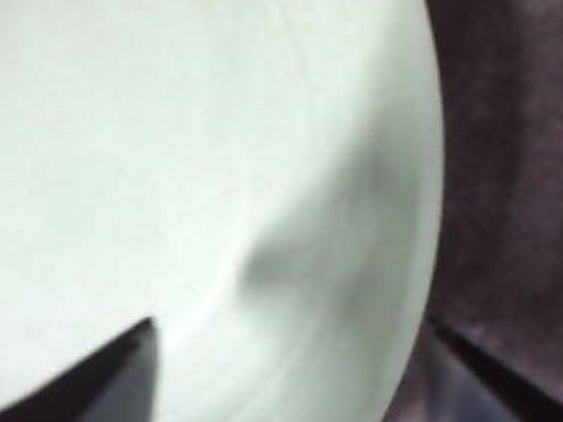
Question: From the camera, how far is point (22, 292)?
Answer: 17.4 cm.

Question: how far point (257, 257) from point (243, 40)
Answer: Somewhere around 4.7 cm.

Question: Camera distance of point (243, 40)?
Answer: It's 14.3 cm away.

